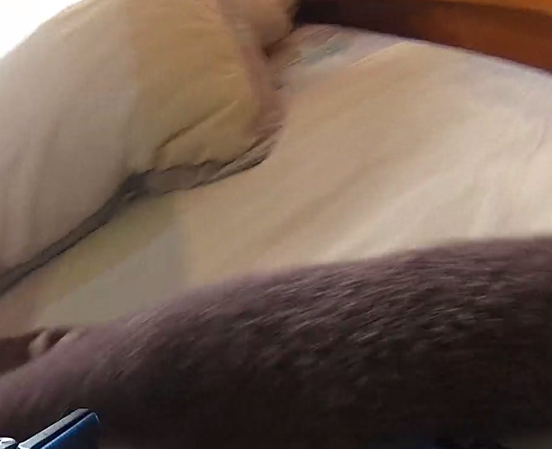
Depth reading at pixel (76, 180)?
40.9 cm
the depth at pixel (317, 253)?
22.7 cm
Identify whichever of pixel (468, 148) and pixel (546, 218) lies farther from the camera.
pixel (468, 148)
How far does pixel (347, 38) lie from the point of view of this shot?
51.9 cm
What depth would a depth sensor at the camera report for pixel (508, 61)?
32.3 cm
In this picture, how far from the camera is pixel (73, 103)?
39.1 cm
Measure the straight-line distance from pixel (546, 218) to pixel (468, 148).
7.6 cm
